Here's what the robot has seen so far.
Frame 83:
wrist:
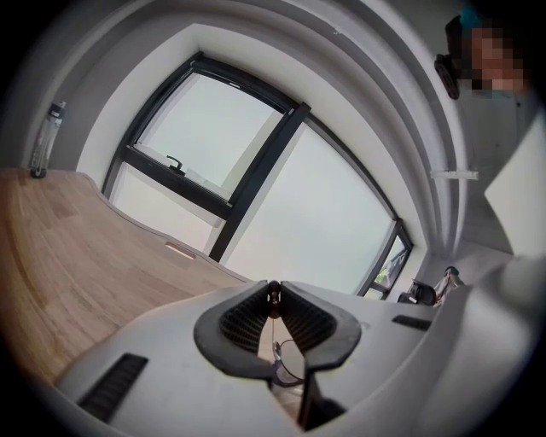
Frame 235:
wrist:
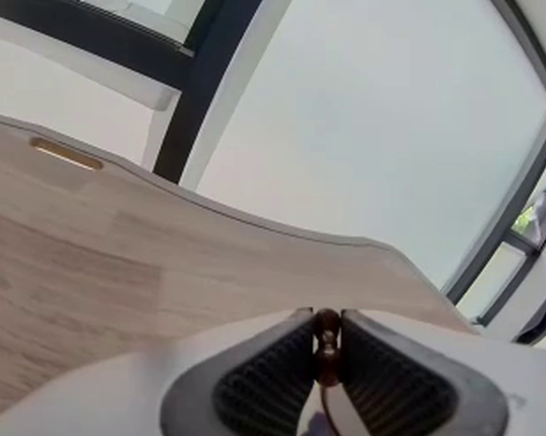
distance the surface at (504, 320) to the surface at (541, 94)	67.6 inches.
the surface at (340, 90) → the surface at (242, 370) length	33.1 inches.
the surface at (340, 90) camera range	29.6 inches.
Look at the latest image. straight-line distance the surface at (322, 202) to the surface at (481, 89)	33.0 inches.
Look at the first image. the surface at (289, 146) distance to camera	32.6 inches.
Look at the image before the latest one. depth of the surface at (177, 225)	28.3 inches.
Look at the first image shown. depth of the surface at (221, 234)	28.4 inches.
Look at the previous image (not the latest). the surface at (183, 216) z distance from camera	28.3 inches.
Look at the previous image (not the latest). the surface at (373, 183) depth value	39.8 inches.
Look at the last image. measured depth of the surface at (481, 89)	32.0 inches.
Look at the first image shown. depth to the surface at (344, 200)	40.1 inches.
